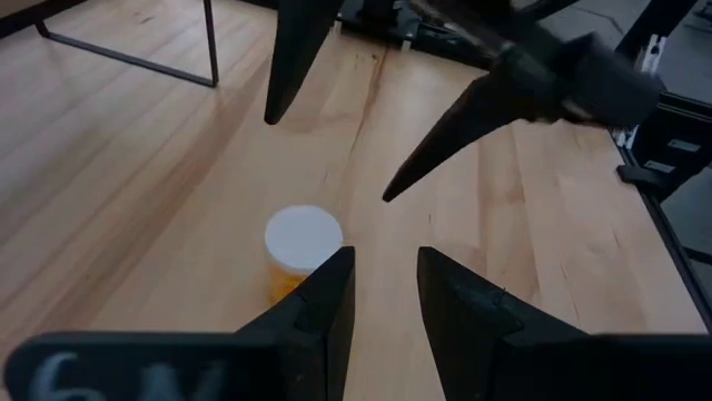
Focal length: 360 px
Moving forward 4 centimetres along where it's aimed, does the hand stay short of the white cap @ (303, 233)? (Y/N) Y
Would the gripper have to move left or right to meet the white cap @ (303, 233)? left
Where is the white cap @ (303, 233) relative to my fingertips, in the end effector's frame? 4.2 centimetres to the left, 3.1 centimetres down, 9.1 centimetres forward
